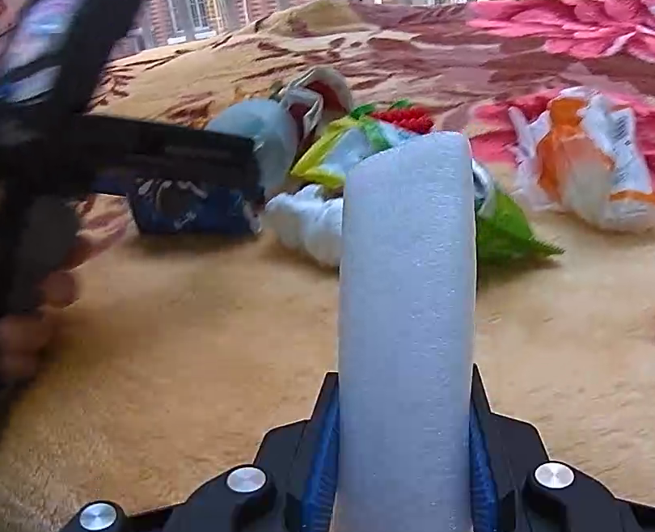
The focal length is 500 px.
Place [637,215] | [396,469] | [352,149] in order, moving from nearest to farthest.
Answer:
[396,469]
[637,215]
[352,149]

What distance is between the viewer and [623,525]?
6.0cm

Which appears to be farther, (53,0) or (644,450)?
(53,0)

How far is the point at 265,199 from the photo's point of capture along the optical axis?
0.300 m

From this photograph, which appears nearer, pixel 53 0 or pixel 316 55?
pixel 53 0

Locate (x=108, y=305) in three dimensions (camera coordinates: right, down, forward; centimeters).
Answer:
(-10.8, 1.9, 22.7)

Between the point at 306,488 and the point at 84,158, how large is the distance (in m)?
0.139

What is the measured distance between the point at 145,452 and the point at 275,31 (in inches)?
24.12

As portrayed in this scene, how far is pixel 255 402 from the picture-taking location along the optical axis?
164 mm

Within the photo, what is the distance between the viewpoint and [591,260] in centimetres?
21.1

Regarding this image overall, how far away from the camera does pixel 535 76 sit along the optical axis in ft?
1.347

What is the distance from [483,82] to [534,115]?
0.086m

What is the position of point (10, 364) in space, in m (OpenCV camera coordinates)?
(-0.132, 0.039, 0.172)

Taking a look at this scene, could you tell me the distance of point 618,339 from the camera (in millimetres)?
160

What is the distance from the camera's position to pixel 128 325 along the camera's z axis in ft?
0.692

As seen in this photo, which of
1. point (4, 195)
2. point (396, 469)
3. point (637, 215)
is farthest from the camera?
point (637, 215)

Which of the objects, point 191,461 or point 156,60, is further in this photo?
point 156,60

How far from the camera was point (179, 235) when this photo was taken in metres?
0.290

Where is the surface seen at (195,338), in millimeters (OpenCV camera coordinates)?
(-55, 29, 199)

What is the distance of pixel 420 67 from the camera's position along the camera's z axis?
0.464 m

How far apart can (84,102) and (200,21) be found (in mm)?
830

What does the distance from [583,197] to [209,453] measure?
8.42 inches

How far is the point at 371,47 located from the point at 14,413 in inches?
19.76
